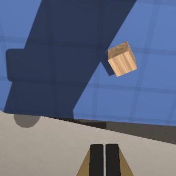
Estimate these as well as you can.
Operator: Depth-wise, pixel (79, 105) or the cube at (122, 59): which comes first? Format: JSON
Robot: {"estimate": "cube at (122, 59)"}
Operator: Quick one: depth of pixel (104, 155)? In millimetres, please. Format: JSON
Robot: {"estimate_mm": 1395}
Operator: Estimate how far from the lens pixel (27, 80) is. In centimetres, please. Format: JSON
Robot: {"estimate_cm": 27.5}
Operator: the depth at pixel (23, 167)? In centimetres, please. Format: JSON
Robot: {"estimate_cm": 154.4}
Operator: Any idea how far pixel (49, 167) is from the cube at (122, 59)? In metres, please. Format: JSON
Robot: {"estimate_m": 1.461}
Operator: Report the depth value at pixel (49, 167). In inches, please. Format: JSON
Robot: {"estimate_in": 59.9}
